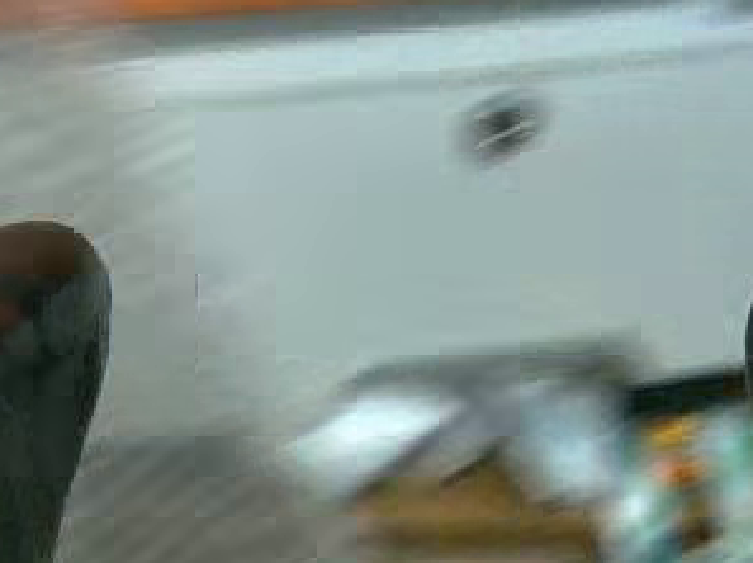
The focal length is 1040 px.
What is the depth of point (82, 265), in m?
0.094
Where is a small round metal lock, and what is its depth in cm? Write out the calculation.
Position in the image: (505, 120)
Edges: (467, 129), (541, 129)
Size in pixels = 541 - 467 = 74 px
Actual size ≈ 2.5 cm
Distance = focal length * actual size / size in pixels = 1040 * 2.5 / 74 = 35.1 cm
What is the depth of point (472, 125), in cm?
33.7
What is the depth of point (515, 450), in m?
0.426
